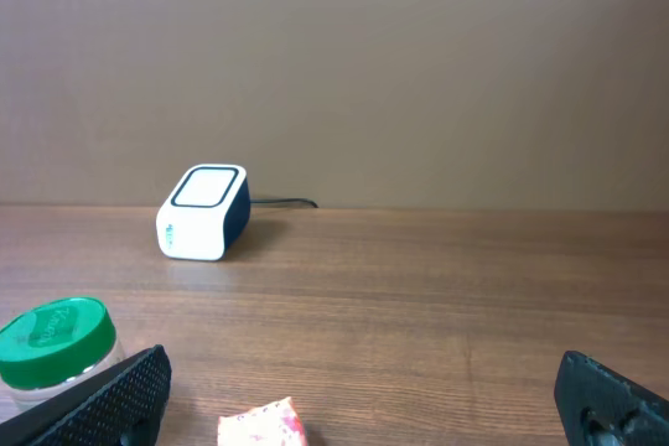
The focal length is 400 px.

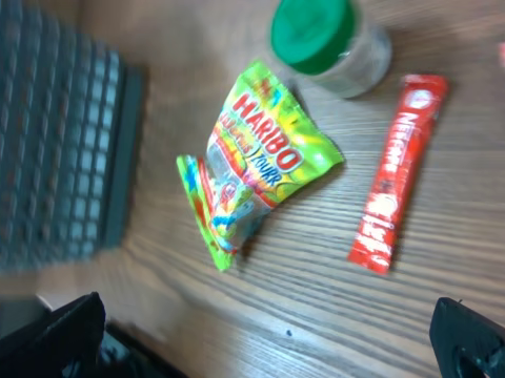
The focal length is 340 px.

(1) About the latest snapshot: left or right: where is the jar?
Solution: right
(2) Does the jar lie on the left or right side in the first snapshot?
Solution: left
